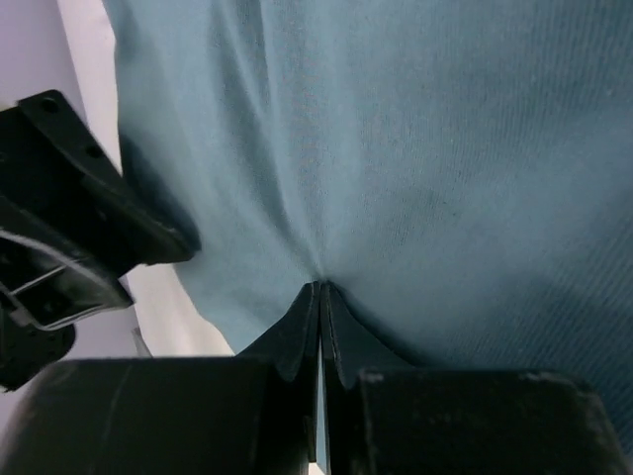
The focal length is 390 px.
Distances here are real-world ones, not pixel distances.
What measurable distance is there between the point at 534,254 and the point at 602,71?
0.127ft

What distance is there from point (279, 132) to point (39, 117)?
0.463 feet

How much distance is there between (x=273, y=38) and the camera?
4.73 inches

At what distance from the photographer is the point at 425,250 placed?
0.11 m

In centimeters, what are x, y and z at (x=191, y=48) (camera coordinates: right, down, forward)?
(-5.3, -7.7, 15.3)

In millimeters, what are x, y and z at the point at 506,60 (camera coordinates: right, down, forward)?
(37, -37, 78)

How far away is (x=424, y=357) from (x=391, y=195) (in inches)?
2.04

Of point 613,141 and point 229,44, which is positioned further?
point 229,44

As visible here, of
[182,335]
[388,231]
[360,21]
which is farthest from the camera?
[182,335]

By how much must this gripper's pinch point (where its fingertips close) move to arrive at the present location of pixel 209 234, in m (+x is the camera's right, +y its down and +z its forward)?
(-0.055, -0.023, 0.041)

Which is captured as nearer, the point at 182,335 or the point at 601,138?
the point at 601,138

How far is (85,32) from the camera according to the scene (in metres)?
0.37

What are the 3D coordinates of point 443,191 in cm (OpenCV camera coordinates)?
(3.0, -1.3, 9.9)

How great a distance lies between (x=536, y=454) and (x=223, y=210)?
16.0 centimetres

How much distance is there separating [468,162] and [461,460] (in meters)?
0.08

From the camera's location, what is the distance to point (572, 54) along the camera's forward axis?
7.0cm

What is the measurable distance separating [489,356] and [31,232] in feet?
0.57

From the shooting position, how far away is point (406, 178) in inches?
4.14

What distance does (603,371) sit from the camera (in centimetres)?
8.5

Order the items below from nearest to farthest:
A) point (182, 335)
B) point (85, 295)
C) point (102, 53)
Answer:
point (85, 295)
point (102, 53)
point (182, 335)

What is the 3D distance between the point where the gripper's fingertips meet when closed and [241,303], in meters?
0.06

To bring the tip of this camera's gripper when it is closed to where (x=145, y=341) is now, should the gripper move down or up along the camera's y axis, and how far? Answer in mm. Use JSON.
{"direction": "down", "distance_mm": 150}

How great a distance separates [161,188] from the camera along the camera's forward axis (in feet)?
0.69

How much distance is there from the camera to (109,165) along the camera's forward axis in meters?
0.19

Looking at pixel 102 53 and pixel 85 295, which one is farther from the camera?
pixel 102 53

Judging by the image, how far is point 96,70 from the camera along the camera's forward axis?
0.38 m

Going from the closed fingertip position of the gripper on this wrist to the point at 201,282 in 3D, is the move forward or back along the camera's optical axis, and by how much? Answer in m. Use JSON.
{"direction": "forward", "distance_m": 0.065}
